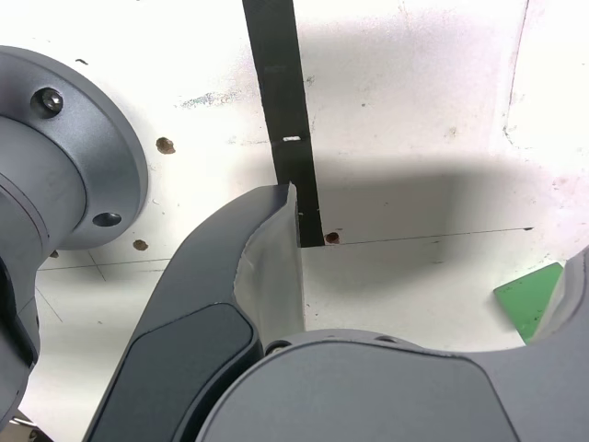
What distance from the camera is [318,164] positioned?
18.3cm

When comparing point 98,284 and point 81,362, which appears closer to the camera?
point 98,284

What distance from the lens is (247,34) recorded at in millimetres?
149

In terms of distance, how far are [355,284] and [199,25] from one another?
16.9 centimetres

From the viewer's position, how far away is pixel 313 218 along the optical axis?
0.203 meters

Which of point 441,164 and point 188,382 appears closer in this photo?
point 188,382

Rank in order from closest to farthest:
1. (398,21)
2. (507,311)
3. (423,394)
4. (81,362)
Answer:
(423,394)
(398,21)
(507,311)
(81,362)

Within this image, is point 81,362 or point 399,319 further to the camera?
point 81,362

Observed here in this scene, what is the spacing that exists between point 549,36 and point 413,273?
0.137m

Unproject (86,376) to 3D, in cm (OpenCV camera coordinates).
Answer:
(-17.4, 13.2, 30.3)

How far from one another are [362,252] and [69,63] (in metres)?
0.176

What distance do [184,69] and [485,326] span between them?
25.2cm

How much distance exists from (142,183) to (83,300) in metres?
0.119

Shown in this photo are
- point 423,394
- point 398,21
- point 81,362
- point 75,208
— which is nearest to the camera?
point 423,394

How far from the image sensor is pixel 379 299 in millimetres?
240

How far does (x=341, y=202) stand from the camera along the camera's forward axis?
196mm

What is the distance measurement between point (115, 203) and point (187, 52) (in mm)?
82

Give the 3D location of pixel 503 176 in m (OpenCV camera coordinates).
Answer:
(0.110, -0.023, 0.185)

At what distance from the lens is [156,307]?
7.8 centimetres

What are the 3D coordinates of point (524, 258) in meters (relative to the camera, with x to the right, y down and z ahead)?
(0.141, 0.022, 0.216)

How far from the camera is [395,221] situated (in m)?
0.202

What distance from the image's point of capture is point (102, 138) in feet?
0.535

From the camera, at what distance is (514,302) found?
0.747 feet
